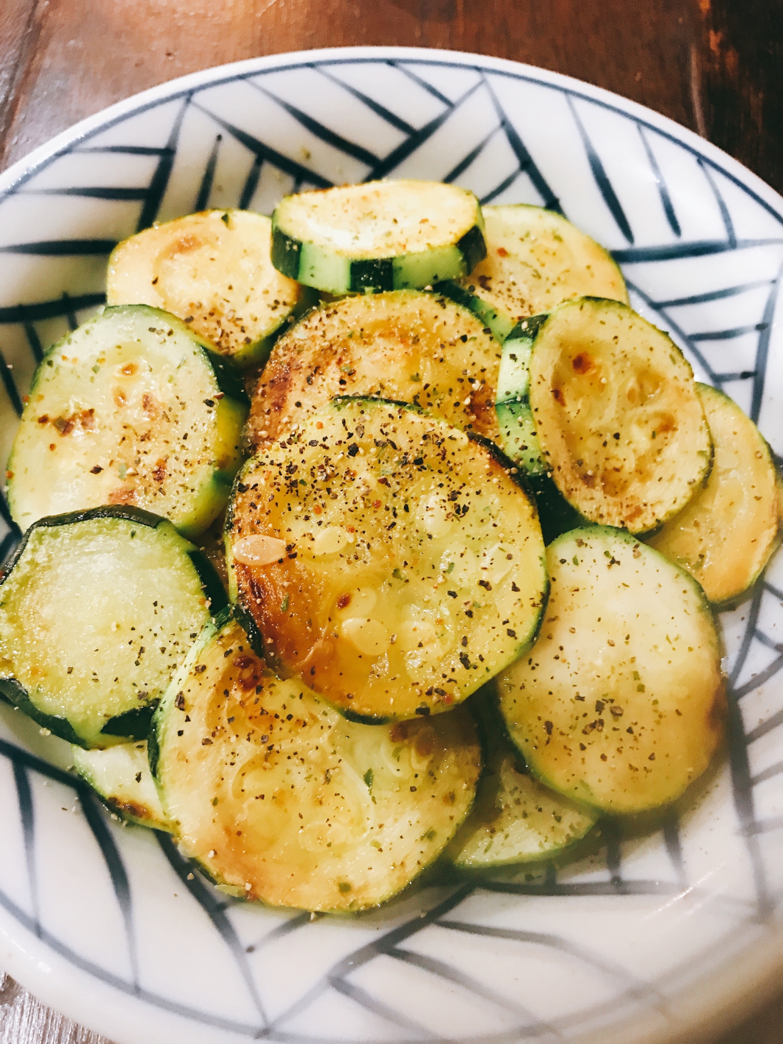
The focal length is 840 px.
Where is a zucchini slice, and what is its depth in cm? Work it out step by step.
Pixel: (301, 783)
Endpoints: (157, 726), (449, 836)
Apparent span = √((449 − 157)² + (836 − 726)²) = 312 px
Actual span ≈ 4.9 cm
Depth = focal length × actual span / apparent span = 840 × 4.9 / 312 = 13.2 cm
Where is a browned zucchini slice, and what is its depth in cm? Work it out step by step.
Pixel: (386, 558)
Endpoints: (264, 452), (508, 662)
Apparent span = √((508 − 264)² + (662 − 452)²) = 322 px
Actual span ≈ 5.1 cm
Depth = focal length × actual span / apparent span = 840 × 5.1 / 322 = 13.3 cm
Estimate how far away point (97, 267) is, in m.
0.179
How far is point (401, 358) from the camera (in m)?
0.155
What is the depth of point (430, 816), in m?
0.134
